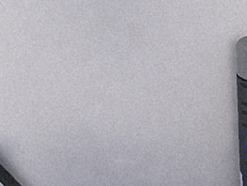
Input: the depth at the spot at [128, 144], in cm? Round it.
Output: 15 cm.
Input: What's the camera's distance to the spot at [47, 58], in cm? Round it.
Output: 13 cm.
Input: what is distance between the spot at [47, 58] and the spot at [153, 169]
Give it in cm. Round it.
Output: 6 cm.
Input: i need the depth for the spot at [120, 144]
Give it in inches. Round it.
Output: 6 in.
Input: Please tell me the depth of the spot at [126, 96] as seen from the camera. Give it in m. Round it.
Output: 0.14 m.
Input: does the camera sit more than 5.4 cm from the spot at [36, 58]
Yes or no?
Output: Yes.
